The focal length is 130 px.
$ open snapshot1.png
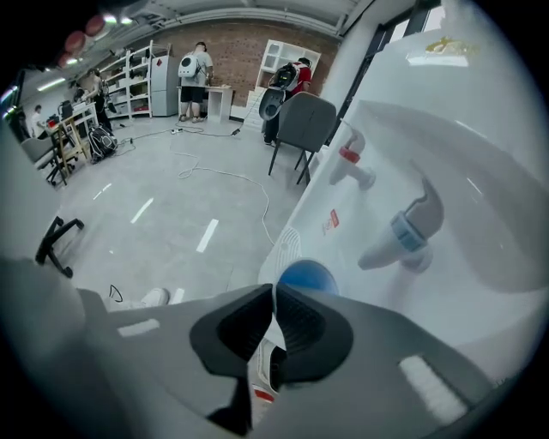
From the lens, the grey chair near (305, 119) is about 80.5 cm away.
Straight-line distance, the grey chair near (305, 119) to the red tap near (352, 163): 96.5 cm.
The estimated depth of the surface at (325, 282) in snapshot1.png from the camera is 11.6 cm.
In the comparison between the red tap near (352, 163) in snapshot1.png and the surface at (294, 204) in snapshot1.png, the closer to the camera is the red tap near (352, 163) in snapshot1.png.
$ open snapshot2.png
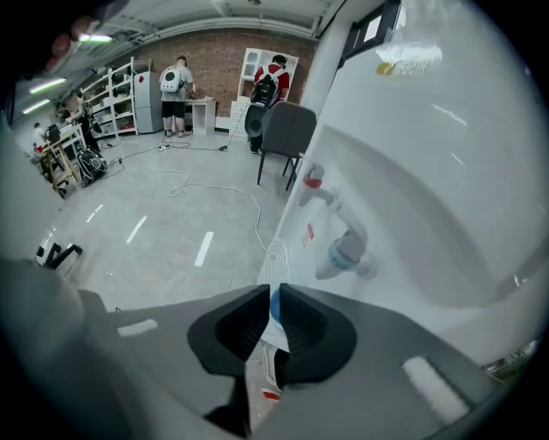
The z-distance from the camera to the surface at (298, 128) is 86.9 cm.
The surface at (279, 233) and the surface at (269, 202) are 88.4 cm apart.
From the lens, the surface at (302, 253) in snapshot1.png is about 27.1 cm away.
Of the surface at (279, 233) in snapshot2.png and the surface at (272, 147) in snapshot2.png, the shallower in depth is the surface at (279, 233) in snapshot2.png.
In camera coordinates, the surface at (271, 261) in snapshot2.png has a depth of 31.8 cm.
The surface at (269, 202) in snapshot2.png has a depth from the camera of 120.7 cm.
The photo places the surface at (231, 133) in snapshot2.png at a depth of 229.0 cm.
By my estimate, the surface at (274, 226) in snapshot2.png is 101.6 cm from the camera.
